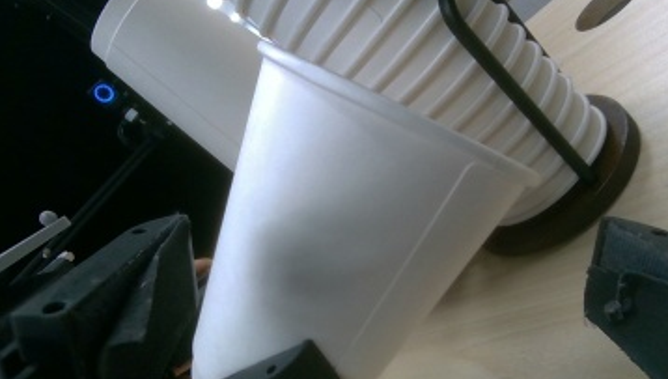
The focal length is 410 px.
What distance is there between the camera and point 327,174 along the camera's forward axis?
9.3cm

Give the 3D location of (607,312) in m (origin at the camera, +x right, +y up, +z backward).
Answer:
(0.054, -0.024, -0.077)

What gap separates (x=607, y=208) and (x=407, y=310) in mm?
138

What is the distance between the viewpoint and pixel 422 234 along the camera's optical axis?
9.5 centimetres

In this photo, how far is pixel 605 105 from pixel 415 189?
182 mm

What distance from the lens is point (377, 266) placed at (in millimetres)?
98

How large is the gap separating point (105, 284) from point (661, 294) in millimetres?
92

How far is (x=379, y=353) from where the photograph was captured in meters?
0.11

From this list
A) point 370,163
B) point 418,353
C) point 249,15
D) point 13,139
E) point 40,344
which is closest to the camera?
point 40,344

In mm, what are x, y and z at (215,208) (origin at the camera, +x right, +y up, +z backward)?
(-454, -73, -1579)

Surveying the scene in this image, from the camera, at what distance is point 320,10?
0.17 meters

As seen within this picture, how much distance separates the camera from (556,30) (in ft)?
1.11

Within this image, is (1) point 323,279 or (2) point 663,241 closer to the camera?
(2) point 663,241

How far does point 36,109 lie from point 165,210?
20.10 inches

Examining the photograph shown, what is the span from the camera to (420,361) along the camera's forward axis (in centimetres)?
23.4

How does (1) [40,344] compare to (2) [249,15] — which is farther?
(2) [249,15]

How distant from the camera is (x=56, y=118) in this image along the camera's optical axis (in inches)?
54.57

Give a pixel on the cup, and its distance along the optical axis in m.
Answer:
(347, 247), 0.097 m
